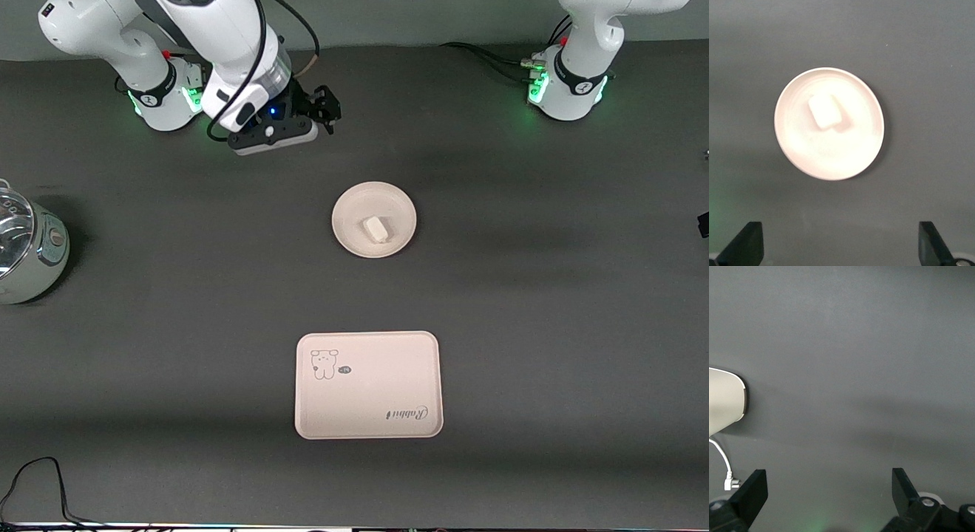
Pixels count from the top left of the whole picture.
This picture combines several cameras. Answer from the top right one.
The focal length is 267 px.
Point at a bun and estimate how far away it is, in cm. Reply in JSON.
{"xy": [824, 110], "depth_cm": 43.1}
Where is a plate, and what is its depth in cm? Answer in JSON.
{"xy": [845, 157], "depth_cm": 47.7}
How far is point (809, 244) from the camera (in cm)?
55.2
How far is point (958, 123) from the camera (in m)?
0.440
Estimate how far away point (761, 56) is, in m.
0.479
